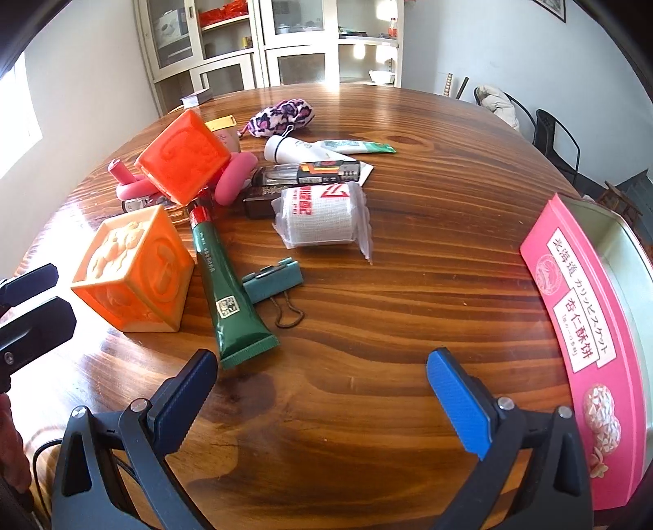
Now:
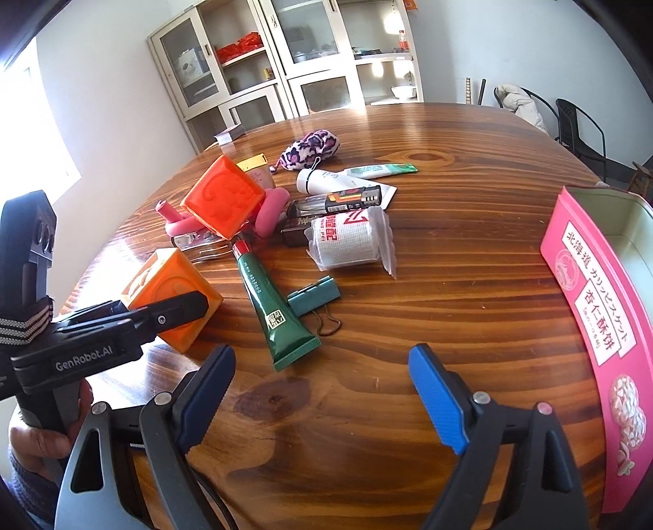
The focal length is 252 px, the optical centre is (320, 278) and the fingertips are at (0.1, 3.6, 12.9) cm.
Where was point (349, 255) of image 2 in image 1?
[323, 234]
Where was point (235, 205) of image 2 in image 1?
[195, 167]
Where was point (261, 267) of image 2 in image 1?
[217, 241]
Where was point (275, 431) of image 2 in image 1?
[236, 437]
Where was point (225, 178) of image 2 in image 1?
[188, 136]
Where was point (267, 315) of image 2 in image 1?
[218, 301]
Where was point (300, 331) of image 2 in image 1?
[254, 325]
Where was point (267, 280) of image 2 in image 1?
[223, 257]
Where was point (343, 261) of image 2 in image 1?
[316, 240]
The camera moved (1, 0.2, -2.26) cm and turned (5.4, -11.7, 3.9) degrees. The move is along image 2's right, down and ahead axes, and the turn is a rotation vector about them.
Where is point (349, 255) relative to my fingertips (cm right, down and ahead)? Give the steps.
In image 1: (323, 234)
Lens distortion: small
Without the rotation = (323, 234) rotated by (-5.4, 11.7, -3.9) degrees = (373, 256)
Shift in x = 373 - 349 = 24 px
Pixels from centre = 373 - 320 = 53 px
Depth = (focal length · move right - pixels from centre · move ahead) / shift = (252 · 1 - 53 · (-2.26)) / 24 = (252 - (-119.78)) / 24 = 371.78 / 24 = 15.5 cm
Right of the camera = (x - centre x) · depth / focal length = (349 - 320) · 15.5 / 252 = 1.8 cm
Down from the camera = (y - centre y) · depth / focal length = (255 - 278) · 15.5 / 252 = -1.4 cm
Offset = (right, down, depth) - fingertips = (1.8, -1.4, 15.5) - (0.1, 3.6, 12.9) = (1.7, -5.0, 2.6) cm
Between the fingers? no
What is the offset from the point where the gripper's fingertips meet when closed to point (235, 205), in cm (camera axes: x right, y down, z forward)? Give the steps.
In image 1: (195, 167)
Lens distortion: too large to triangulate
Depth by eye ≈ 19.3 cm
Right of the camera ≈ -7.0 cm
Down from the camera ≈ -6.0 cm
Offset = (right, down, depth) - fingertips = (-7.0, -6.0, 19.3) - (0.1, 3.6, 12.9) = (-7.1, -9.6, 6.4) cm
Between the fingers? no
